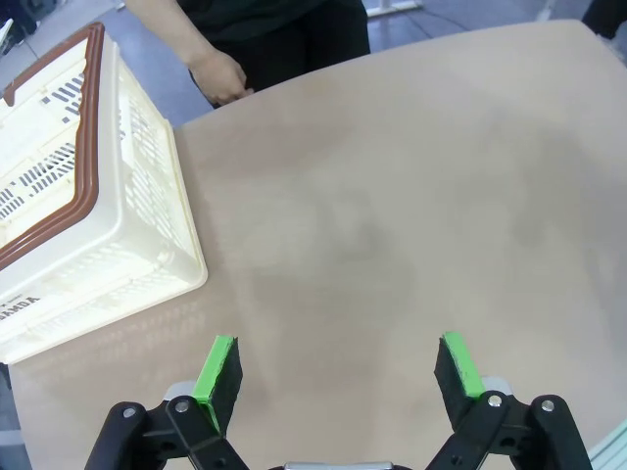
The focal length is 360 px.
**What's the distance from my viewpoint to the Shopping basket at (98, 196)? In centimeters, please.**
20.2

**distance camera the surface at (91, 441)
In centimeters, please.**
32.8

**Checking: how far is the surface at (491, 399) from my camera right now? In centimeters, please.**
8.8

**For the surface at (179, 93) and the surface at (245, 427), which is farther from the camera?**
surface at (179, 93)

